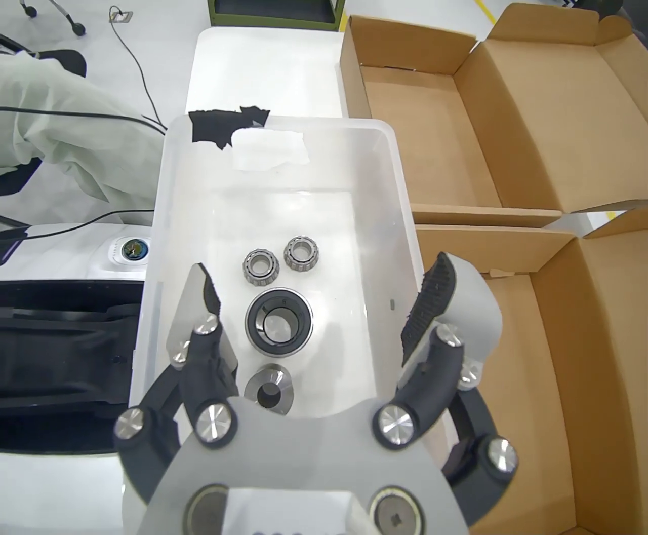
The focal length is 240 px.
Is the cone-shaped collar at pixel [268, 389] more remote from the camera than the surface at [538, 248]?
No.
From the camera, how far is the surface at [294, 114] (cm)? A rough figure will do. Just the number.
34
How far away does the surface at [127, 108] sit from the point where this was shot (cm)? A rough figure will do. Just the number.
47
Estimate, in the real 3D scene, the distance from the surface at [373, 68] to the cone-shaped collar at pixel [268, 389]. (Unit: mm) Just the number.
473
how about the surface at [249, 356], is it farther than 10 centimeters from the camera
Yes.
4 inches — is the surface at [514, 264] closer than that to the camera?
No.
